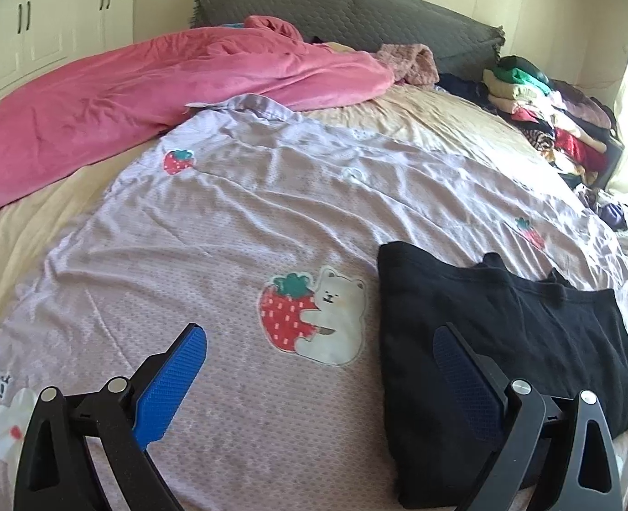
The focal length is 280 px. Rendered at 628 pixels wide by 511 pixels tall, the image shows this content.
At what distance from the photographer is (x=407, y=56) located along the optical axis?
1185 mm

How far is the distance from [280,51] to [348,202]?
0.623m

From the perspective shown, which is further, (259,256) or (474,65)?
(474,65)

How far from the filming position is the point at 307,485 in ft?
0.434

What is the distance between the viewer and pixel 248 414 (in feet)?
0.539

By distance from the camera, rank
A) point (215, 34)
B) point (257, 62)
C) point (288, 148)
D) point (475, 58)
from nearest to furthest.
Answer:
point (288, 148) → point (257, 62) → point (215, 34) → point (475, 58)

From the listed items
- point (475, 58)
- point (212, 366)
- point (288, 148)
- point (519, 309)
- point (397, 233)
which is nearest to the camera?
point (212, 366)

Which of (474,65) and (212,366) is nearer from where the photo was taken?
(212,366)

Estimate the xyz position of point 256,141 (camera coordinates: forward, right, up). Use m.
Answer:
(0.455, -0.101, 0.198)

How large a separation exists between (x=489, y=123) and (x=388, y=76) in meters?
0.524

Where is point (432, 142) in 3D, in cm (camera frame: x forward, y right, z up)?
(61.4, 29.4, 28.0)

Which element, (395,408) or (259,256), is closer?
(395,408)

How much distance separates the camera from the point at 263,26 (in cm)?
88.1

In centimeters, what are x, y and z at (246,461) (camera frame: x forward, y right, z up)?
(14.0, -4.4, -13.1)

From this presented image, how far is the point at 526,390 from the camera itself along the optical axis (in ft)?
0.198

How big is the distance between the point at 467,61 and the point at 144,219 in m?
2.036

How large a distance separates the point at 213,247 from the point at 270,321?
0.314 feet

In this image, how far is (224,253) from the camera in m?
0.256

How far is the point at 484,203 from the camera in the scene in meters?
0.391

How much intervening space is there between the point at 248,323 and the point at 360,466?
0.137 meters

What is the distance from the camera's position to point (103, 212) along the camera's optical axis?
28.2 cm

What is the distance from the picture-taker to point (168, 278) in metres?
0.229

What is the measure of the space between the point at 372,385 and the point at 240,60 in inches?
27.59
